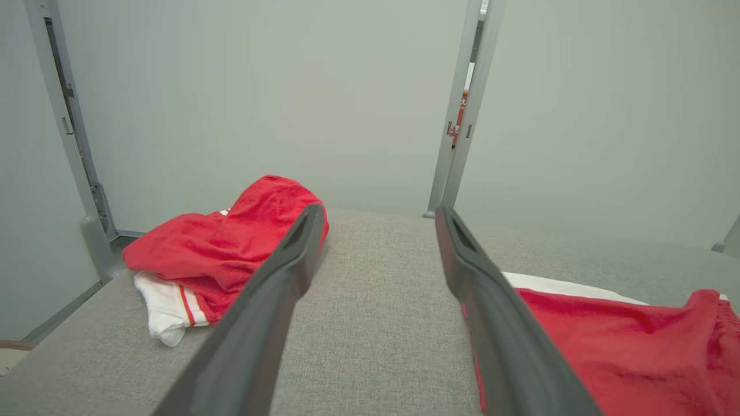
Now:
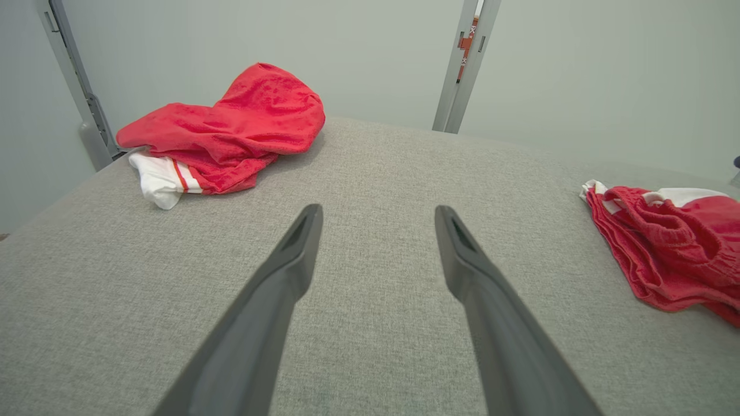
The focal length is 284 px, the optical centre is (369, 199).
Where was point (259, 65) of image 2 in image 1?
[266, 177]
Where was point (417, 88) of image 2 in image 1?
[411, 170]
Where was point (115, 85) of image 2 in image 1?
[121, 173]
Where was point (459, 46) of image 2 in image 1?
[448, 133]
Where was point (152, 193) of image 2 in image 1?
[160, 333]
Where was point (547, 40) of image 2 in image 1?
[528, 124]
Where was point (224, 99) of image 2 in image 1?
[232, 214]
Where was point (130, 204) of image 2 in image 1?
[135, 340]
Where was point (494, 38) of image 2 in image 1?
[480, 124]
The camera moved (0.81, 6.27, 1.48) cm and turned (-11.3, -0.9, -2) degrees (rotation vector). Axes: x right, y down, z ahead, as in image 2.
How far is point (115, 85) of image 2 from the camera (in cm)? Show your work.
Same point in image 1: (121, 173)
Lens distortion: too large to triangulate
Estimated depth ≈ 74.2 cm
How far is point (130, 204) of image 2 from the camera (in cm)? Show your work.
Same point in image 1: (135, 340)
Lens distortion: too large to triangulate
Estimated depth ≈ 24.7 cm
